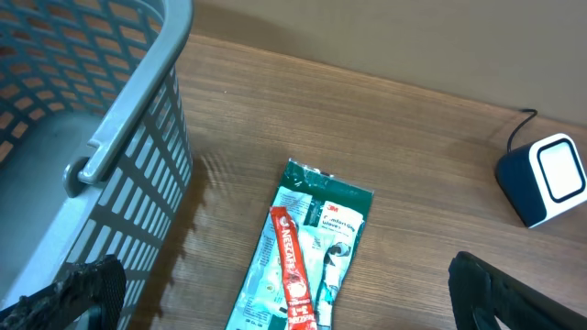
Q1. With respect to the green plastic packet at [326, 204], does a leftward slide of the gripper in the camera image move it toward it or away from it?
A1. away from it

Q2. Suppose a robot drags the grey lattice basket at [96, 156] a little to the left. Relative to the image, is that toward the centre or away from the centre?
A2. away from the centre

